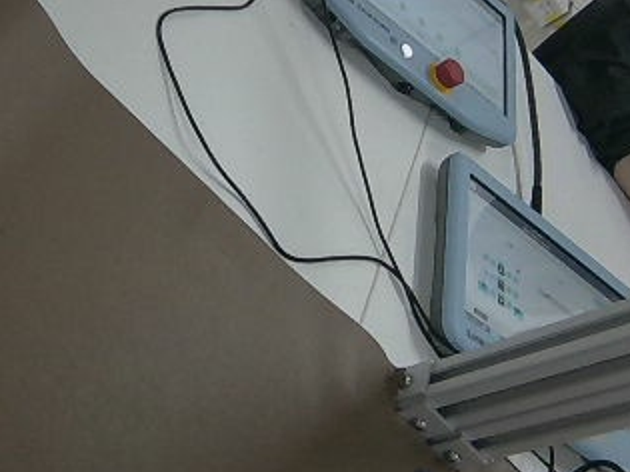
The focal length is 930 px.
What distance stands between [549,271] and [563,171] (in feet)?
0.671

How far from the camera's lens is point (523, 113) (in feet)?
3.584

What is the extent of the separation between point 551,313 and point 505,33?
0.347 metres

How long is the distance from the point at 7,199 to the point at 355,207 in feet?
1.373

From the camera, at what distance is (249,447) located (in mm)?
477

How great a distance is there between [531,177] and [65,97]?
680 millimetres

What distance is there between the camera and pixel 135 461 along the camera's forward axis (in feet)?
1.396

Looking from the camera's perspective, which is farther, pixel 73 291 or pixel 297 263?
pixel 297 263

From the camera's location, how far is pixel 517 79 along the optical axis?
110.8 cm

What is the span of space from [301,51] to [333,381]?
38.6cm

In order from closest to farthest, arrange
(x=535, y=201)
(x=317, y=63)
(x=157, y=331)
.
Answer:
(x=157, y=331) → (x=317, y=63) → (x=535, y=201)

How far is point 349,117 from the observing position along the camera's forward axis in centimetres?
84.6

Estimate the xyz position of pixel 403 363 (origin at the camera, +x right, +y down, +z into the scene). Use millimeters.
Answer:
(69, 101, 766)

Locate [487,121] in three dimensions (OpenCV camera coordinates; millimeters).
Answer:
(173, -117, 957)

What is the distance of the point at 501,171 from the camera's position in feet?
3.296

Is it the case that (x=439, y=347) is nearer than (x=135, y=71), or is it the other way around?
(x=135, y=71)

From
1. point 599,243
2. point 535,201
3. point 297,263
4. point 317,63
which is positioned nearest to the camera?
point 297,263

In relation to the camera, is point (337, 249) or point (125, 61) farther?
point (337, 249)

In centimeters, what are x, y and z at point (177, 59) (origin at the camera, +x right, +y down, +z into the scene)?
(-10.7, -13.7, 70.8)

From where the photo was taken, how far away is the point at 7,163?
0.430m

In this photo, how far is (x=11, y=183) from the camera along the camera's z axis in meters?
0.427

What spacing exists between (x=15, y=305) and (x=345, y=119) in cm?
48.2

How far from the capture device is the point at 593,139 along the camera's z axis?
1191 millimetres
